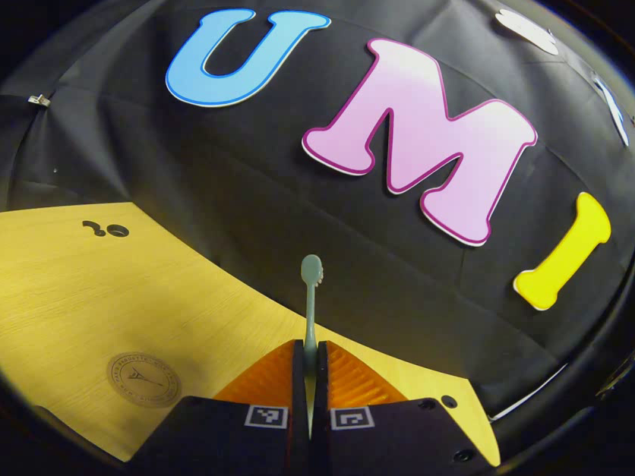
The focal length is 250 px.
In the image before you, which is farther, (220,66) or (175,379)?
(220,66)

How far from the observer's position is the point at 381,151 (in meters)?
0.342

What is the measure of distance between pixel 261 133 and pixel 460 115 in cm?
33.6

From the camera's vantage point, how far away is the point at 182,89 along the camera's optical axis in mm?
355

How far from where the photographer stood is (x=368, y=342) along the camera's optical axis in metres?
0.477

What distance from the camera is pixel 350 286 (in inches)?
17.11

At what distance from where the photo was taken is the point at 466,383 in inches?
17.31

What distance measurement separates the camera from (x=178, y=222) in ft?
1.646

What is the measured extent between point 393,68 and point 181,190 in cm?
49.0

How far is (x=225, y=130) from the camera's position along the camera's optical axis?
38.2 centimetres

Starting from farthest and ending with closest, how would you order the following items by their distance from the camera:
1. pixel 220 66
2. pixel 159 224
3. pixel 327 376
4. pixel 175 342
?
pixel 159 224 > pixel 220 66 > pixel 175 342 > pixel 327 376

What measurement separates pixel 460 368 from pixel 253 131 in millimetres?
731

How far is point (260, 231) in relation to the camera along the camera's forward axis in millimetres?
440

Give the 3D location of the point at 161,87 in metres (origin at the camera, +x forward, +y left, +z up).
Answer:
(0.368, 0.356, 0.394)

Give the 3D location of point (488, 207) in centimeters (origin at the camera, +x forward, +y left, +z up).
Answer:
(32.6, -28.1, 5.6)

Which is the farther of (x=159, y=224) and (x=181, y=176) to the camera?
(x=159, y=224)

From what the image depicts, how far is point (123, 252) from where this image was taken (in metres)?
0.368

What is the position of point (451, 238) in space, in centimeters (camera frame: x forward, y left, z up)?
(35.9, -22.2, -0.2)

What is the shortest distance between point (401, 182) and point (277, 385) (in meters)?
0.347

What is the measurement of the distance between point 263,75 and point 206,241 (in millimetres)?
400

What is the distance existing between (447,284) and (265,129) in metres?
0.438

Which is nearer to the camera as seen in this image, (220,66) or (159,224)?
(220,66)

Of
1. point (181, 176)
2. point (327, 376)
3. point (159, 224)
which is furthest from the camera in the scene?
point (159, 224)
